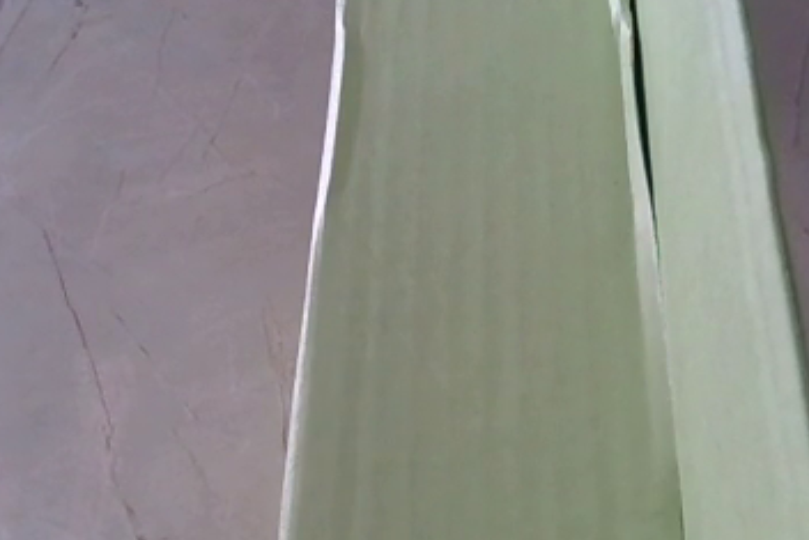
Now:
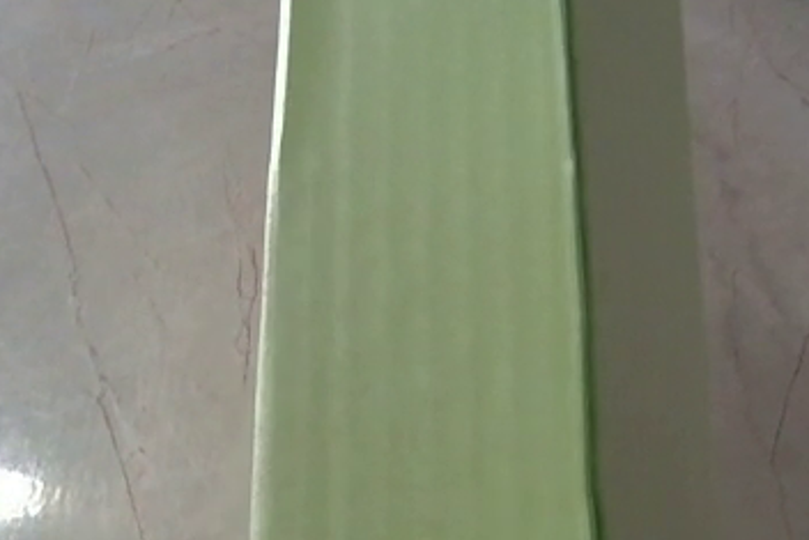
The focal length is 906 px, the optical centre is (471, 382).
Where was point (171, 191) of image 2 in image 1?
[209, 339]
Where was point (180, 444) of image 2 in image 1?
out of view
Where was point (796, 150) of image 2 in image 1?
out of view
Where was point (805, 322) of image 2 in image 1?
out of view
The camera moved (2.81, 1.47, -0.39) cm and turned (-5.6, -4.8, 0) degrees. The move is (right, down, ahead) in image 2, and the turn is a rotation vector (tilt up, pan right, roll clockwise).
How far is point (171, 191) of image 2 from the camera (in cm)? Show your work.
Same point in image 1: (209, 339)
Lens distortion: small
Without the rotation = (209, 339) rotated by (5.6, 4.8, 0) degrees = (287, 251)
Shift in x = 287 - 171 = 116 px
Pixels from centre = 287 - 471 = -184 px
Depth = (focal length · move right - pixels from centre · move ahead) / shift = (906 · 2.81 - (-184) · (-0.39)) / 116 = (2545.86 - 71.76) / 116 = 2474.1 / 116 = 21.3 cm
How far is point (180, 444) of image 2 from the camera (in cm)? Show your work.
Same point in image 1: out of view, so can't triangulate
Depth ≈ 19.0 cm
